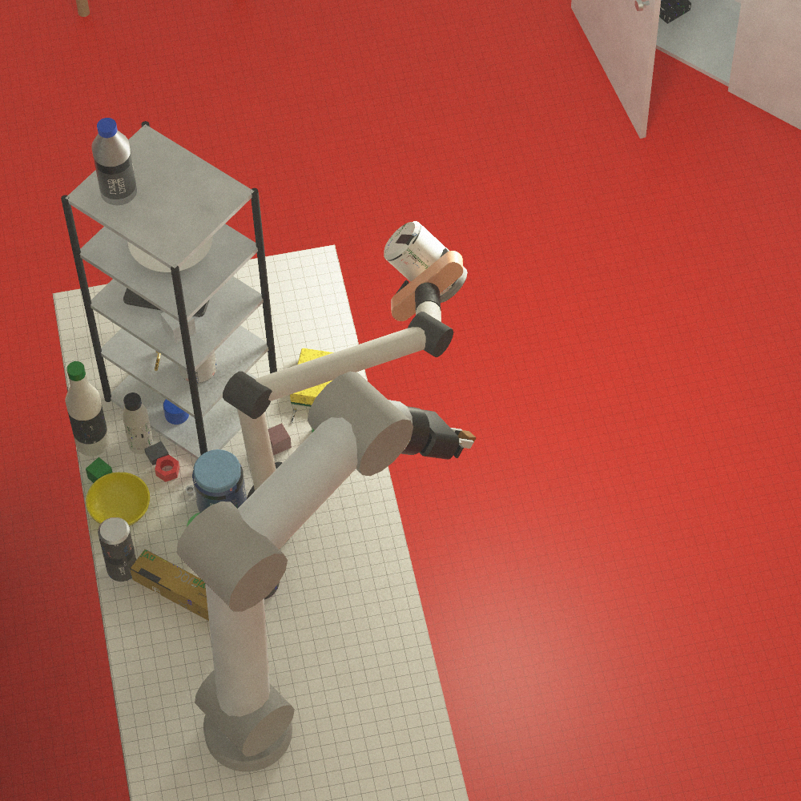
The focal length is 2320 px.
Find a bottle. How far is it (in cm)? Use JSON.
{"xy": [136, 424], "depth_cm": 403.7}
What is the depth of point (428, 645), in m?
3.896
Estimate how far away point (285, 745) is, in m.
3.771
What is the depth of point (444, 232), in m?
5.241
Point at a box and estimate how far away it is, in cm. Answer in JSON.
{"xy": [171, 582], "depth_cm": 392.4}
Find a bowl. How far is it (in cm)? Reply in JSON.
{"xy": [118, 497], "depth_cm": 406.2}
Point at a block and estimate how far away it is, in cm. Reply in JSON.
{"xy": [279, 439], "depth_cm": 408.8}
